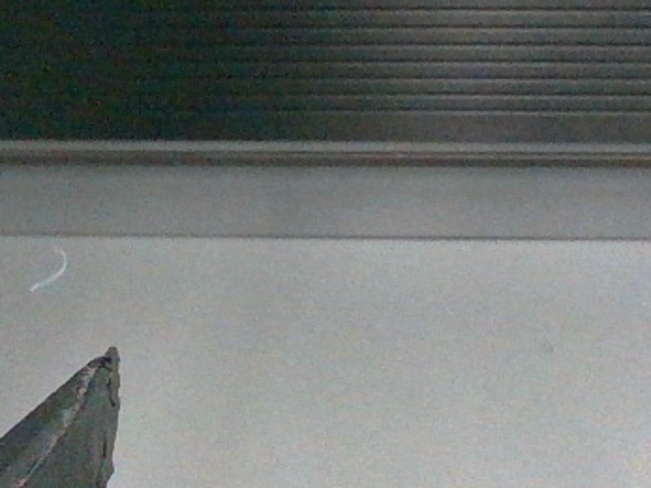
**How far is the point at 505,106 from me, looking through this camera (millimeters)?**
956

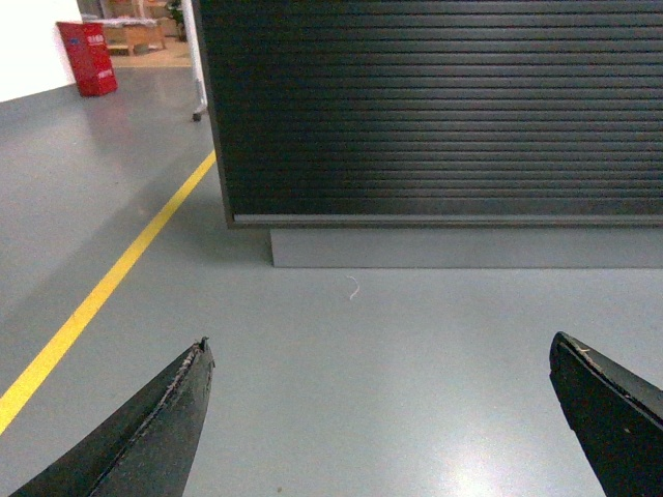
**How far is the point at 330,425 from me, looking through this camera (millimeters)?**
739

